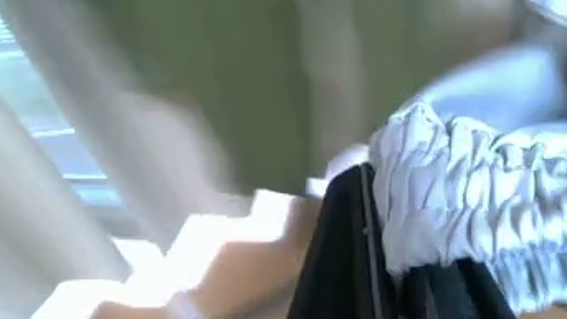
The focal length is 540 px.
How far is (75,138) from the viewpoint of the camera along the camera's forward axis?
2.359 ft

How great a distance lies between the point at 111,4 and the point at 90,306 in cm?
53.9

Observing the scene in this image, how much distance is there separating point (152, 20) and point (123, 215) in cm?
30.7

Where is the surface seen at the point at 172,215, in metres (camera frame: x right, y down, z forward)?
(-0.174, 0.091, 0.878)

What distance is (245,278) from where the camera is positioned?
3.178ft

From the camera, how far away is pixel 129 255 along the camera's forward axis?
884 millimetres

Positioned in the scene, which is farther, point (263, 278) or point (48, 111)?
point (263, 278)

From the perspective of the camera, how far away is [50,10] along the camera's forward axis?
24.58 inches

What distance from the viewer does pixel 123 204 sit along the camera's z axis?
816 mm

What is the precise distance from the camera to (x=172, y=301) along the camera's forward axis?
96.6cm

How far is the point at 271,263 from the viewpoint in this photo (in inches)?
38.59

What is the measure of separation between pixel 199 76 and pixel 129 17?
0.12 metres

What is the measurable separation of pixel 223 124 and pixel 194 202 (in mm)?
149

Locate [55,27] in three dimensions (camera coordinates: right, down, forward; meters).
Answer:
(-0.248, -0.144, 0.636)

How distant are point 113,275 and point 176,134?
27.5 centimetres

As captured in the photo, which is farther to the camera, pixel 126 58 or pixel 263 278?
pixel 263 278

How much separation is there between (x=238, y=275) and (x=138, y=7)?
51.0cm

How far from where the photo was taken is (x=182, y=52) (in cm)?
70.5

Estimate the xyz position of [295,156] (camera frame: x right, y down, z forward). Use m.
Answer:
(0.021, -0.005, 0.896)

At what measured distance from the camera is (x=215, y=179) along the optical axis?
34.28 inches
